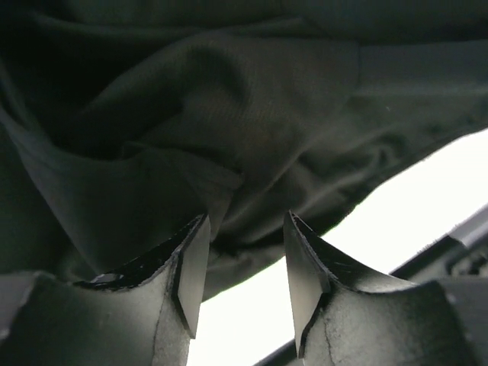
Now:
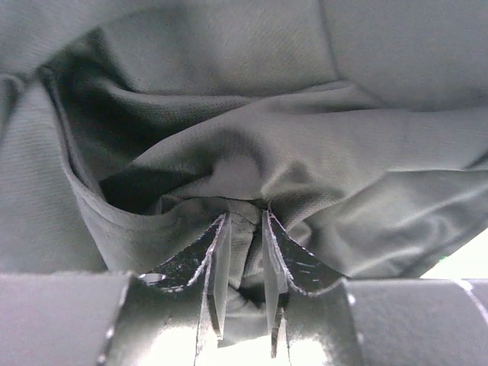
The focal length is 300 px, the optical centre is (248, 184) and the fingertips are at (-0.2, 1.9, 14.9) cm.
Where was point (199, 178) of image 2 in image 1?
[168, 118]
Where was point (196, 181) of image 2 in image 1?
[165, 121]
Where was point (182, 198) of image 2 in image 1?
[148, 144]
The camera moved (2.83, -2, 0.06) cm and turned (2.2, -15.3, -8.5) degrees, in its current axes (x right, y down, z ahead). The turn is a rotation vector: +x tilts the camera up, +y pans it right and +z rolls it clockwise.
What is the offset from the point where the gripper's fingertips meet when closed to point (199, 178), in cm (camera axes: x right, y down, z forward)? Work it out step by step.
Match in image 1: (168, 118)
Lens distortion: small
Corrected for the turn = (168, 118) rotated by (-2.2, 15.3, 8.5) degrees = (259, 127)
Parallax in x = 259 - 199 = 60 px
Pixels from centre = 259 - 248 = 11 px
Depth = (focal length * move right - pixels from centre * move ahead) / parallax = (300 * 2.83 - 11 * 0.06) / 60 = (849 - 0.66) / 60 = 848.34 / 60 = 14.1 cm
Right of the camera = (x - centre x) * depth / focal length = (199 - 248) * 14.1 / 300 = -2.3 cm
Down from the camera = (y - centre y) * depth / focal length = (178 - 184) * 14.1 / 300 = -0.3 cm
From the fingertips = (right, down, depth) - fingertips = (-2.3, -0.3, 14.1) - (-0.2, 1.9, 14.9) = (-2.1, -2.2, -0.8) cm
Between the fingers? no
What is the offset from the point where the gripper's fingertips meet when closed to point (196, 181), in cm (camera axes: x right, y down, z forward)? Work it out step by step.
Match in image 1: (165, 121)
Lens distortion: small
Corrected for the turn = (165, 121) rotated by (-2.2, 15.3, 8.5) degrees = (256, 130)
Parallax in x = 256 - 196 = 60 px
Pixels from centre = 256 - 248 = 8 px
Depth = (focal length * move right - pixels from centre * move ahead) / parallax = (300 * 2.83 - 8 * 0.06) / 60 = (849 - 0.48) / 60 = 848.52 / 60 = 14.1 cm
Right of the camera = (x - centre x) * depth / focal length = (196 - 248) * 14.1 / 300 = -2.4 cm
Down from the camera = (y - centre y) * depth / focal length = (181 - 184) * 14.1 / 300 = -0.1 cm
From the fingertips = (right, down, depth) - fingertips = (-2.4, -0.1, 14.1) - (-0.2, 1.9, 14.9) = (-2.2, -2.0, -0.8) cm
Between the fingers? no
